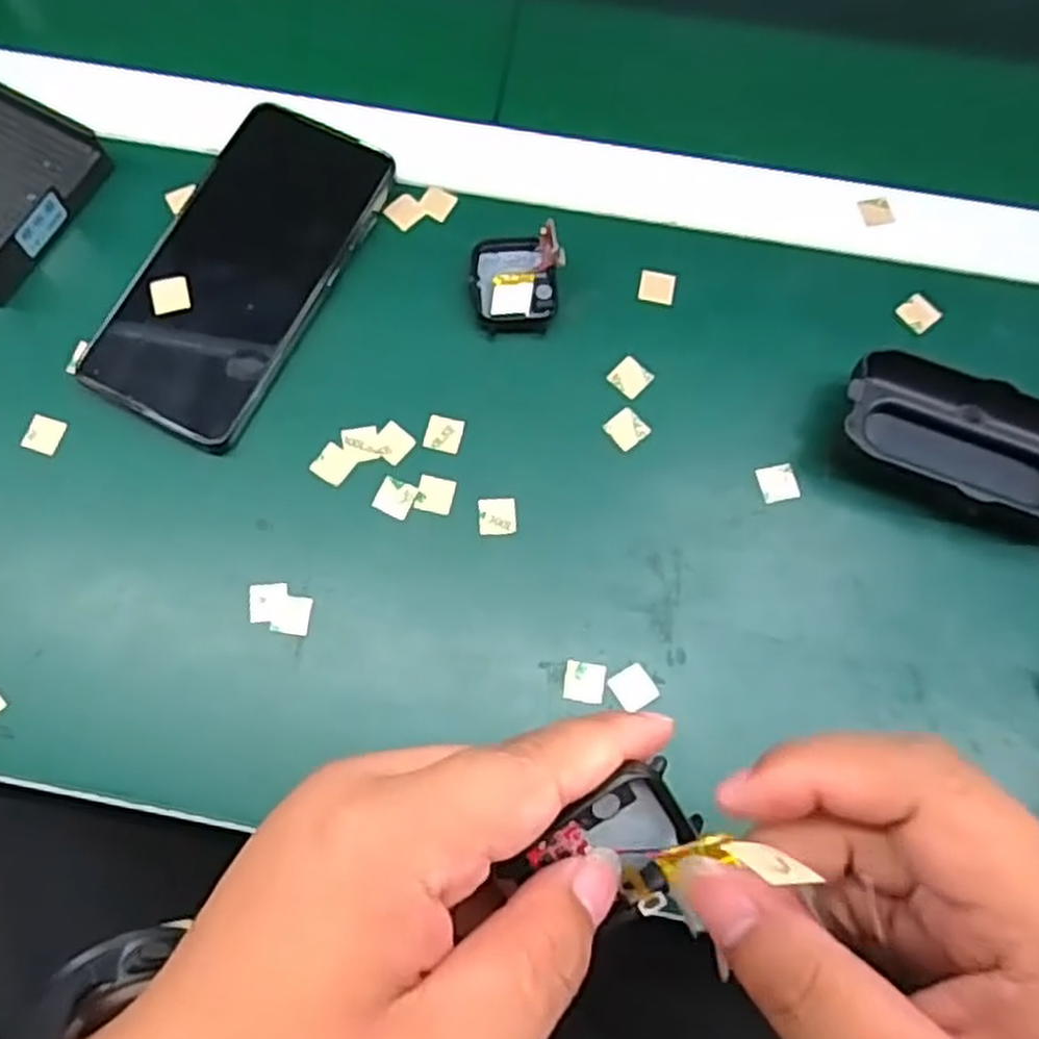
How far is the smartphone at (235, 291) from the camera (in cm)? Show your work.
Opposite edges: (329, 127), (146, 419)
Physical size parallel to the image plane ≈ 15.7 cm
Size in pixels = √((329 - 146)² + (419 - 127)²) = 345 px
Focal length ≈ 820 px
Distance from the camera = focal length · physical size / size in pixels = 820 · 15.7 / 345 = 37.3 cm
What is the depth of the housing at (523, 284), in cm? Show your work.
Opposite edges: (543, 223), (543, 332)
Physical size parallel to the image plane ≈ 5.0 cm
Size in pixels = 332 - 223 = 109 px
Distance from the camera = focal length · physical size / size in pixels = 820 · 5.0 / 109 = 37.6 cm
